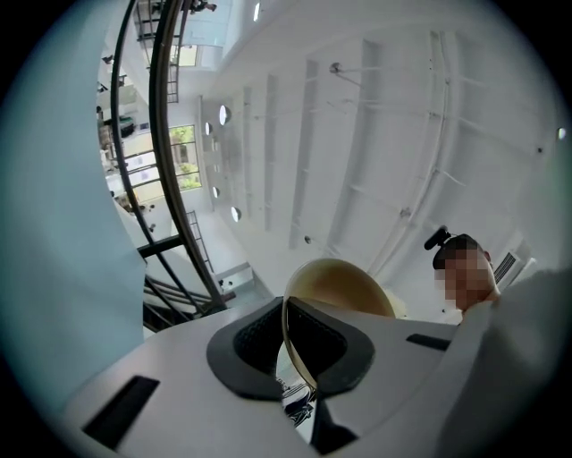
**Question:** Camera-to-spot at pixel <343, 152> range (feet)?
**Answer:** 7.9 feet

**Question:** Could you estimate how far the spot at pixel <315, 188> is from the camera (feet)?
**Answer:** 10.9 feet

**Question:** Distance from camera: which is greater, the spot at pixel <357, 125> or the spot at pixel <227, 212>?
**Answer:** the spot at pixel <227, 212>

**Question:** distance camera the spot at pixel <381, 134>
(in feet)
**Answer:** 5.6 feet

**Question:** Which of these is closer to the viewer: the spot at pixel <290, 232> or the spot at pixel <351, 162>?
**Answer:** the spot at pixel <351, 162>

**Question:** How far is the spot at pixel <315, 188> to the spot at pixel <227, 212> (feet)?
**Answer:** 15.6 feet

